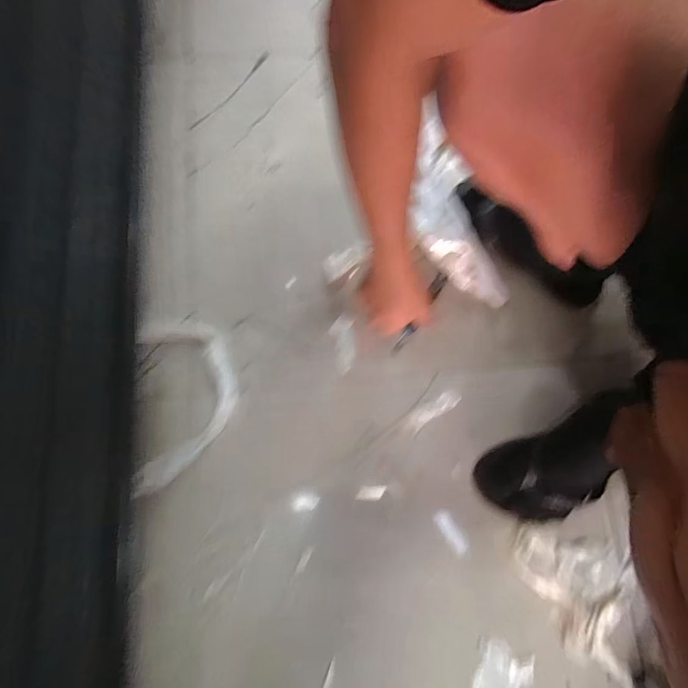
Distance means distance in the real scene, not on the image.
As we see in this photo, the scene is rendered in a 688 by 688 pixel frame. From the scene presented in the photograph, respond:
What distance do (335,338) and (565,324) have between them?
0.37m

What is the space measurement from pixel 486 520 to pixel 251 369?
0.41 metres

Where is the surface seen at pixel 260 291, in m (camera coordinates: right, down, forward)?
(-0.133, -0.083, 0.611)

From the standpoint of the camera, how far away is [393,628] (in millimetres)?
538

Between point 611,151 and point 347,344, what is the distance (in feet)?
1.28

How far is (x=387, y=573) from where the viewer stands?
21.63 inches

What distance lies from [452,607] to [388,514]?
15.9 centimetres

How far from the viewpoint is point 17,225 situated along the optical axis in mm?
808

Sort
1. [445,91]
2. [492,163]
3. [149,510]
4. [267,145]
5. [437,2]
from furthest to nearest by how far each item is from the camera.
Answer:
[267,145], [149,510], [492,163], [445,91], [437,2]

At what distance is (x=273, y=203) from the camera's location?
0.66 meters

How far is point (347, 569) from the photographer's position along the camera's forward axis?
1.789 ft

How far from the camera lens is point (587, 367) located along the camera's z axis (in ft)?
1.97

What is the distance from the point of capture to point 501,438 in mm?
571

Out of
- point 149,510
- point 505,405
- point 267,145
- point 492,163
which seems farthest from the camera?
point 267,145

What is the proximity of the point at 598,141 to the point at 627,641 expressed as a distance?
2.101 ft

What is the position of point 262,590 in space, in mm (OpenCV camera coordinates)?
(-109, 331, 515)

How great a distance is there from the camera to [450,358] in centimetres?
59.3

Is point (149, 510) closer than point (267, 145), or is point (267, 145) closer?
point (149, 510)

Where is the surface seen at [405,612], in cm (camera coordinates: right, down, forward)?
(8.7, 38.0, 54.4)

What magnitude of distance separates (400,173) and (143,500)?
0.53 metres

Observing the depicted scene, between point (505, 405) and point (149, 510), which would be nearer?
point (149, 510)

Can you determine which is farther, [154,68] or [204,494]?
[154,68]

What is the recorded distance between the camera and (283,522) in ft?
1.78
